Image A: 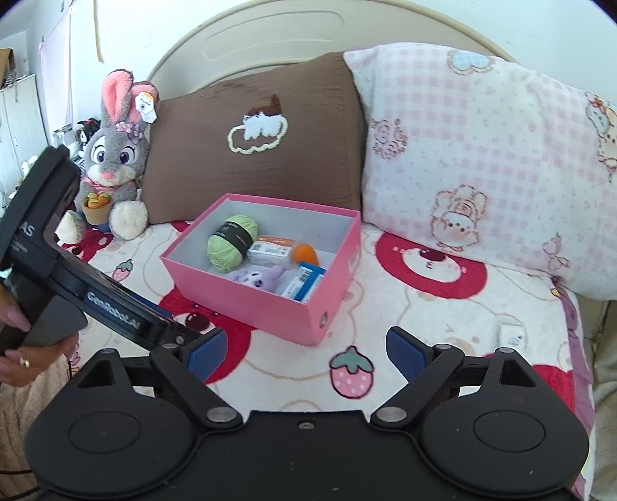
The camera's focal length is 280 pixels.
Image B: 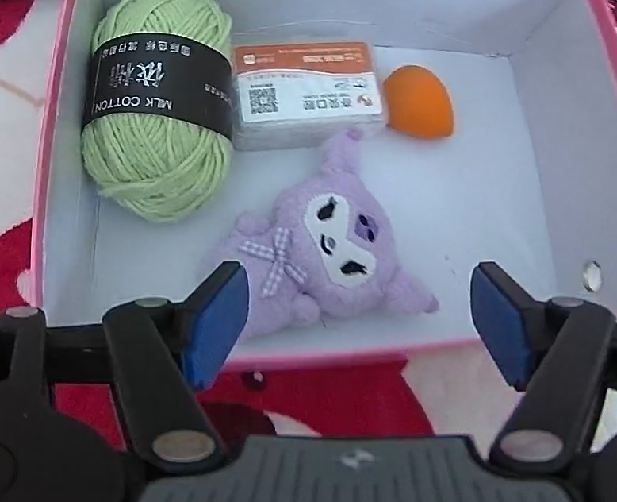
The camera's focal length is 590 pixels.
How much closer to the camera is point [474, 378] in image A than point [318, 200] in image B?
21.9 centimetres.
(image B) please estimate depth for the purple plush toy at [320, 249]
29.1 centimetres.
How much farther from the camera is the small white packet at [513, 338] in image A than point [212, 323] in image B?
21.0 centimetres.
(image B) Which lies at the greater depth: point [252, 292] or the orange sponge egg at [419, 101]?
The orange sponge egg at [419, 101].
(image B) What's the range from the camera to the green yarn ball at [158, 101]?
25.7 centimetres.
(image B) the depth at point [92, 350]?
9.6 centimetres.
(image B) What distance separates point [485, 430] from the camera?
32.0 centimetres.
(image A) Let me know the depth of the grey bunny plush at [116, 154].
59.5 centimetres.
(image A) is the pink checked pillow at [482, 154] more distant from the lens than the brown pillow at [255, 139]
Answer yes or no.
No.
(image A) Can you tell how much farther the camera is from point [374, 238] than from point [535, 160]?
22.7 centimetres.
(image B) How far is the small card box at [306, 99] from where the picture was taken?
31.4 centimetres.
